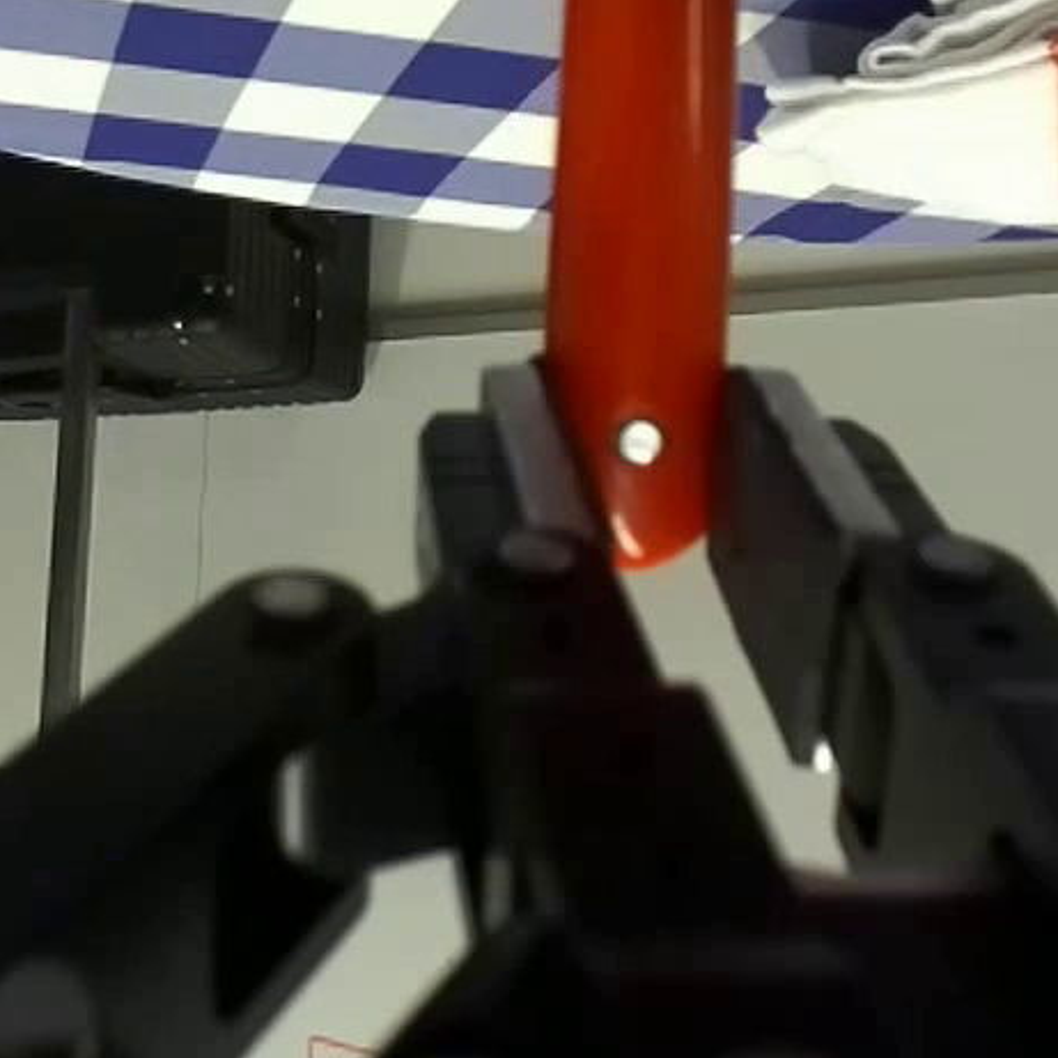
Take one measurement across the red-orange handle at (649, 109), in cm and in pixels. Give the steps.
True size ≈ 1.6 cm
Opposite edges: (561, 105), (731, 113)
Size in pixels = √((731 - 561)² + (113 - 105)²) = 170 px
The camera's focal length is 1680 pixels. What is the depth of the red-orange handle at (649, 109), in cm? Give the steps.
Depth = focal length × true size / size in pixels = 1680 × 1.6 / 170 = 15.8 cm
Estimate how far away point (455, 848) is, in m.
0.123
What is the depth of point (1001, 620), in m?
0.122
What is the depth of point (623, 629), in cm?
11.8
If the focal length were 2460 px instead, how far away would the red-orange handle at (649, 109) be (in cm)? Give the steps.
Depth = focal length × true size / size in pixels = 2460 × 1.6 / 170 = 23.2 cm
